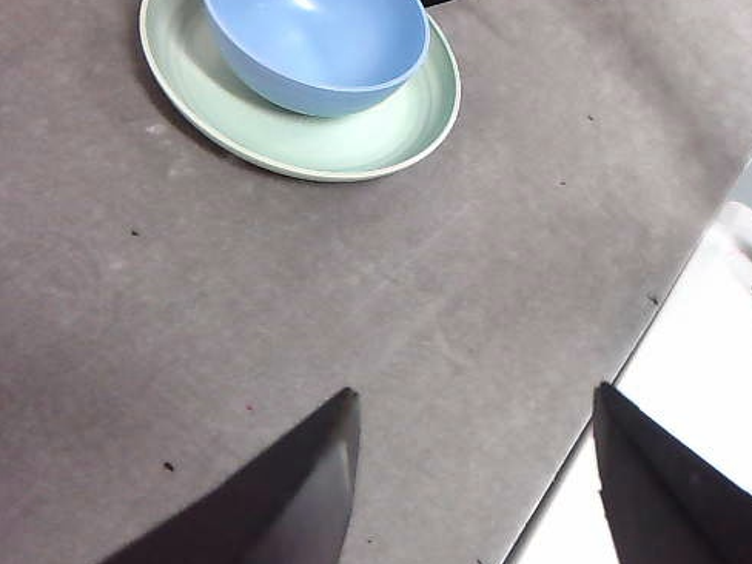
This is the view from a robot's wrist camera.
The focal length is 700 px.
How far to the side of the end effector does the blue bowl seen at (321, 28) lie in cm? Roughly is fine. 11 cm to the left
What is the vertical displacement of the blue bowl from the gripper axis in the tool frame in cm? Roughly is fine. 4 cm up
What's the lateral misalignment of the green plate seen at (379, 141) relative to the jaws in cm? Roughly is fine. 7 cm to the left
